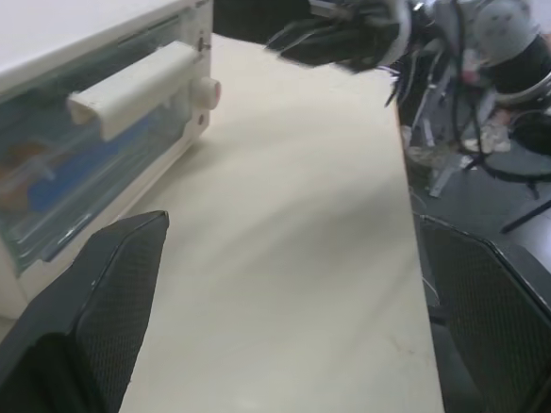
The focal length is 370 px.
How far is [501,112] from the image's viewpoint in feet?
1.294

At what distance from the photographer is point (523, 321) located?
6.5 cm

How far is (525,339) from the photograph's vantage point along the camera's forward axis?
0.064 metres

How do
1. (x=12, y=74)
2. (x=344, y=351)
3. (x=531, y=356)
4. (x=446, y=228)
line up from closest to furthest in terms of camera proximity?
(x=531, y=356) < (x=446, y=228) < (x=12, y=74) < (x=344, y=351)

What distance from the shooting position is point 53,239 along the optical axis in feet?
0.806

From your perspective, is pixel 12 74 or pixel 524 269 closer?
pixel 524 269

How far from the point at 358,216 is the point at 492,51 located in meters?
0.208

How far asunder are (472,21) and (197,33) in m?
0.261

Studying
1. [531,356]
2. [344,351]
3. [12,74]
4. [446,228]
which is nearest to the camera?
[531,356]

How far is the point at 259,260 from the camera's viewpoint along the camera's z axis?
351mm

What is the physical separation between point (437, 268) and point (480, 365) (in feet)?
0.081

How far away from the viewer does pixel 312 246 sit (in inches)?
14.70

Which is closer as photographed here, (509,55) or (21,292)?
(21,292)

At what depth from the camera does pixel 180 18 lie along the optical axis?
322 mm

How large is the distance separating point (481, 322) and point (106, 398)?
0.073 metres

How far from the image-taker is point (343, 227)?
399mm

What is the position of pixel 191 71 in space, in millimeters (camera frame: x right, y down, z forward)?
(-71, -113, 307)

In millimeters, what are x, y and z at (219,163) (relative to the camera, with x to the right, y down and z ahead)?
(-67, -52, 445)

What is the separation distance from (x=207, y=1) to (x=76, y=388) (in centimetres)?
37.5

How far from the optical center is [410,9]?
31.7 centimetres

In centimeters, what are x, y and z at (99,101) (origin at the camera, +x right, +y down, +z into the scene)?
(-10.5, -6.3, 21.7)

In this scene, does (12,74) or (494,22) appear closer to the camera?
(12,74)

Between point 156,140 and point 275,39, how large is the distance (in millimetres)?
146
